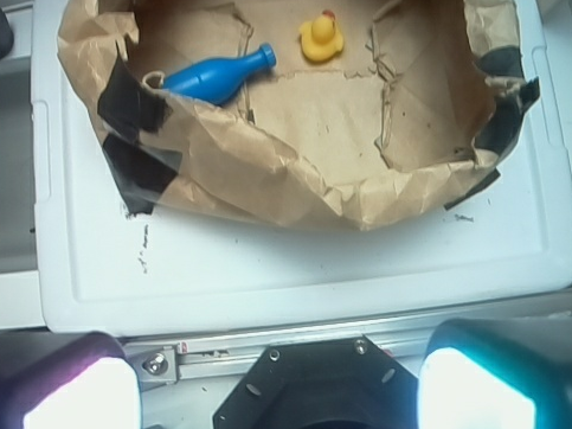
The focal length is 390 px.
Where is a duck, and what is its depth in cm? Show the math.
Location: (321, 33)
Edge pixels: (312, 20), (330, 58)
Size in pixels = √((330 - 312)² + (58 - 20)²) = 42 px
Real size ≈ 3.0 cm
Depth = focal length × real size / size in pixels = 390 × 3.0 / 42 = 27.9 cm
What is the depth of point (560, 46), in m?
0.300
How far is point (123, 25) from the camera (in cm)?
20.9
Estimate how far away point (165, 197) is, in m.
0.256
